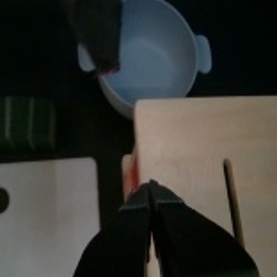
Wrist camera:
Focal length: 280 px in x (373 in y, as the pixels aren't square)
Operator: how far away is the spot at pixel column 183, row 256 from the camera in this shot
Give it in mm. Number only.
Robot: 80
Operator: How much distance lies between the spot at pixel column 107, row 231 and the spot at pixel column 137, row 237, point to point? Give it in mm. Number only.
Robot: 11
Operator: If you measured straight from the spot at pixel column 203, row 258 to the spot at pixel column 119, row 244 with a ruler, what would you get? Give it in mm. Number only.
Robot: 25
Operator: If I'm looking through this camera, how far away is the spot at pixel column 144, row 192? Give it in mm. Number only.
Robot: 121
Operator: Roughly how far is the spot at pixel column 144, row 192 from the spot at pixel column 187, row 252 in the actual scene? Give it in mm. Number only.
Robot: 43
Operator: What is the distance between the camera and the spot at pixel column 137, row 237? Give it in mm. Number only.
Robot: 89
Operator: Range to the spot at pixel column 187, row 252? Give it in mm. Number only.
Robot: 80
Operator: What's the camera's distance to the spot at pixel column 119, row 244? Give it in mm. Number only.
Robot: 85
